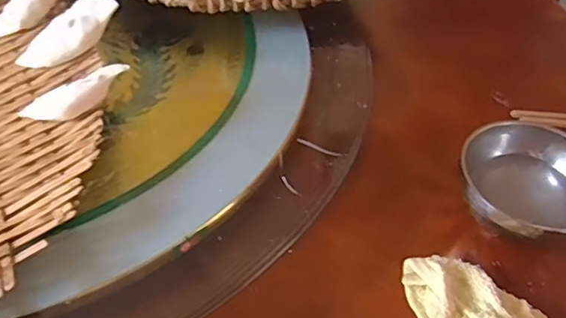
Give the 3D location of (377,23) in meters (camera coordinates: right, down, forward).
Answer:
(0.127, -0.179, 0.745)

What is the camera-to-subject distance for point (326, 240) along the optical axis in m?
0.42

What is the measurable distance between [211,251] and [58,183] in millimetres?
106

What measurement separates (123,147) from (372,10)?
47.7cm

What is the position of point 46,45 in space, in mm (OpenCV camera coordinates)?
(-177, -84, 439)

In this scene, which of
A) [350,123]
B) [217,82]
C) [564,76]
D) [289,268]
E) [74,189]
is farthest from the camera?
[564,76]

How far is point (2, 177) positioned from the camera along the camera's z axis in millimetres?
374

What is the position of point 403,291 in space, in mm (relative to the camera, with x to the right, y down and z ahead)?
(87, 95, 386)

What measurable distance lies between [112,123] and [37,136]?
0.194 feet

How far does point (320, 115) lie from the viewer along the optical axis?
0.45 meters

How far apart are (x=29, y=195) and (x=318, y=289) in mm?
199

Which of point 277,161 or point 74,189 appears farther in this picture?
point 277,161

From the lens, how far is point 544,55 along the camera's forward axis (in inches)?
22.71

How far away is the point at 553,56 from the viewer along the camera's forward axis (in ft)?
1.90

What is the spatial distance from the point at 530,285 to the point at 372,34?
0.41 meters

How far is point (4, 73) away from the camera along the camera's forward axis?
447 millimetres

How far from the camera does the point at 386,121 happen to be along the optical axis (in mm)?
511

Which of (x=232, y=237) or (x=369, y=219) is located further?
(x=369, y=219)

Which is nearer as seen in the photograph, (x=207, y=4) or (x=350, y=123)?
(x=350, y=123)

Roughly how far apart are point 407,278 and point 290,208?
10.0 cm

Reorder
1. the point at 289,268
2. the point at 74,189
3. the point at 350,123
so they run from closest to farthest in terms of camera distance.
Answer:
the point at 74,189 → the point at 289,268 → the point at 350,123

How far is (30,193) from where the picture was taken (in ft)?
1.18

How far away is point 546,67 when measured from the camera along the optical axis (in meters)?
0.58
